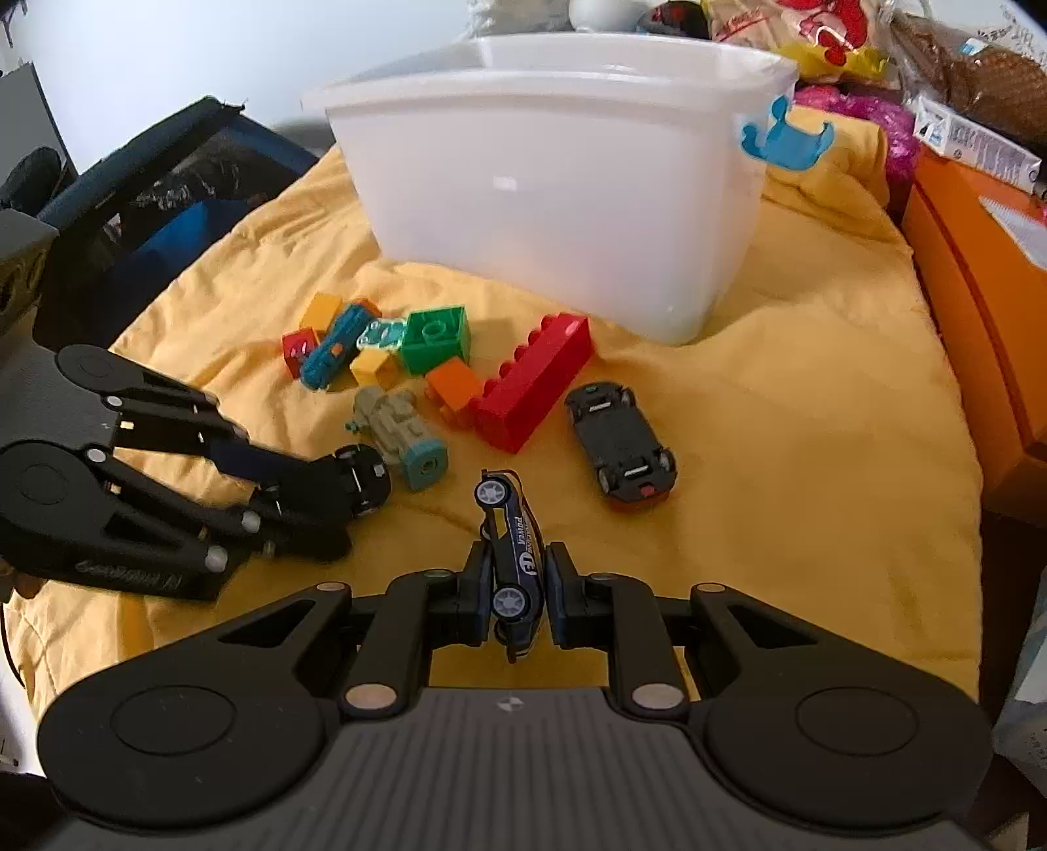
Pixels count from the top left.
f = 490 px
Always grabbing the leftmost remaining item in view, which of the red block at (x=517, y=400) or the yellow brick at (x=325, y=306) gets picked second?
the red block

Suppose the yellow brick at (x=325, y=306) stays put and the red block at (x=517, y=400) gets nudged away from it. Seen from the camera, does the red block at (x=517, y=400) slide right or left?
right

